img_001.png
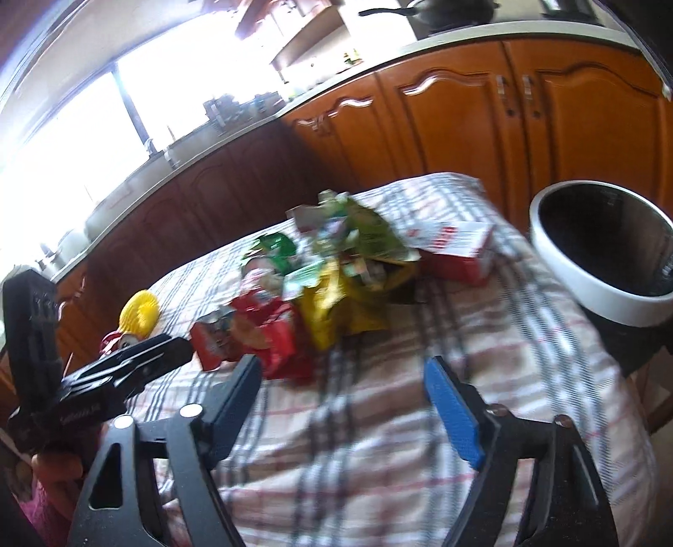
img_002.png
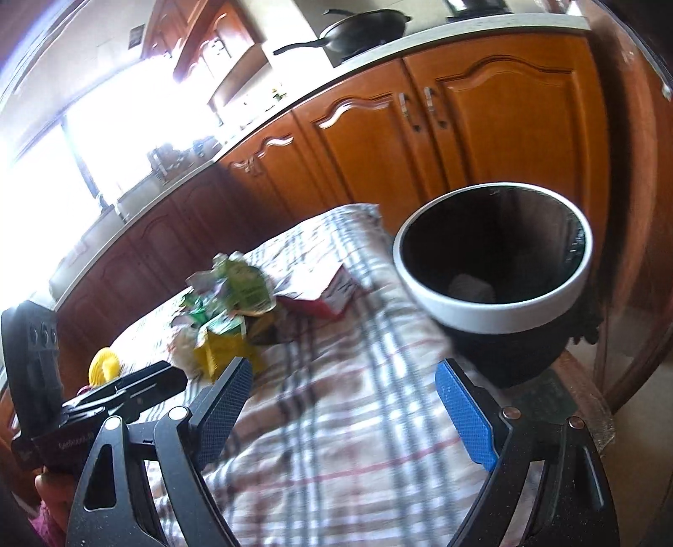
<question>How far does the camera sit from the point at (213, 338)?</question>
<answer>9 inches</answer>
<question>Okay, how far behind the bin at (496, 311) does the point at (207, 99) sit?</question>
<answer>46 inches</answer>
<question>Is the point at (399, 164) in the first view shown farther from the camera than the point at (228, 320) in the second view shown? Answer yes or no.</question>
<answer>Yes</answer>
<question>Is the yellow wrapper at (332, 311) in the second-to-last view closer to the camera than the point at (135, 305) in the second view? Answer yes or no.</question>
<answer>Yes</answer>
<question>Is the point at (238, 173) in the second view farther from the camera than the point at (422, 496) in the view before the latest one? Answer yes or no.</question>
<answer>Yes</answer>
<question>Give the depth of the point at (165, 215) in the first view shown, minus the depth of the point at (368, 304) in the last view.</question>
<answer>37 inches</answer>
